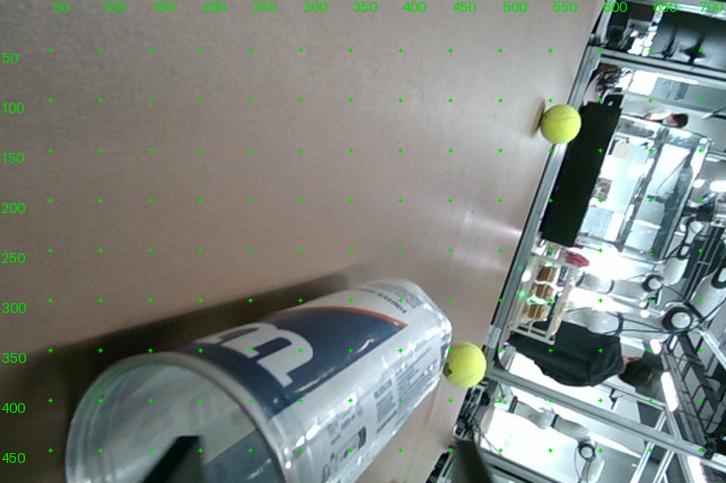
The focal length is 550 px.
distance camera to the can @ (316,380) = 177 mm
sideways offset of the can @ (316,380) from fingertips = left: 5 mm
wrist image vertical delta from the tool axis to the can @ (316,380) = up: 26 mm
